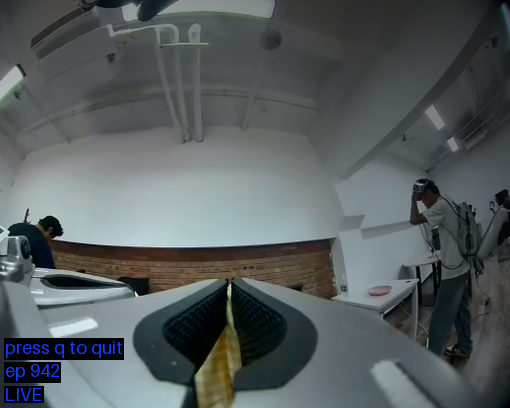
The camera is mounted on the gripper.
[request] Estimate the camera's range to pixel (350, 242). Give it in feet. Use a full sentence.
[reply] Pixel (350, 242) lies at roughly 5.6 ft from the camera.
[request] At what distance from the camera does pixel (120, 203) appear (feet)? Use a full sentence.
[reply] The scene depth at pixel (120, 203) is 4.1 ft.
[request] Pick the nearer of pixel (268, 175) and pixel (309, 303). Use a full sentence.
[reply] From the camera's viewpoint, the closer of pixel (268, 175) and pixel (309, 303) is pixel (309, 303).
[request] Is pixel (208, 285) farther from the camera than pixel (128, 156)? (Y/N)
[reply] N.
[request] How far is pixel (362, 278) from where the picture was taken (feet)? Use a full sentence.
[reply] Pixel (362, 278) appears at a camera distance of 5.2 ft.
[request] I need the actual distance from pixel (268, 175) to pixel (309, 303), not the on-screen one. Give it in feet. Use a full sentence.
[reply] The distance of pixel (268, 175) from pixel (309, 303) is about 6.0 ft.
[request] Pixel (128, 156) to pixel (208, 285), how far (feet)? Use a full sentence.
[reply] Pixel (208, 285) lies at a distance from pixel (128, 156) of about 7.2 ft.
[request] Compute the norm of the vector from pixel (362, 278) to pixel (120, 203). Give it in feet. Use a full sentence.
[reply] In the real scene, pixel (362, 278) and pixel (120, 203) are separated by 9.8 ft, point to point.
